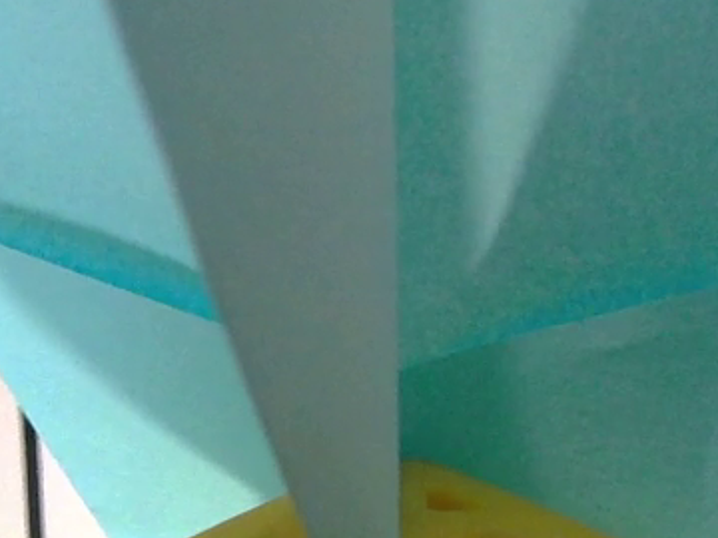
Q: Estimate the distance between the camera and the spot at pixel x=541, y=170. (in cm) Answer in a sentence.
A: It's about 8.9 cm away.
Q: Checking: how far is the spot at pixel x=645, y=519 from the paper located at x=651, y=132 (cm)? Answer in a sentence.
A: That's roughly 4.7 cm.
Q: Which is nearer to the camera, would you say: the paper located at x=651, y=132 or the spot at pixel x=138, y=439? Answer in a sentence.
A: The paper located at x=651, y=132 is nearer the lens.
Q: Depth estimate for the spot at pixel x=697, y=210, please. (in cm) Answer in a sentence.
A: It's 8.9 cm away.
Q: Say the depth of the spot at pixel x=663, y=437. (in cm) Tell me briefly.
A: About 9.4 cm.
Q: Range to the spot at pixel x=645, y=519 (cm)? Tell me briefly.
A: Somewhere near 9.8 cm.
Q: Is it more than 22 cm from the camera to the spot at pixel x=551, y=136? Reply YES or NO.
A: NO
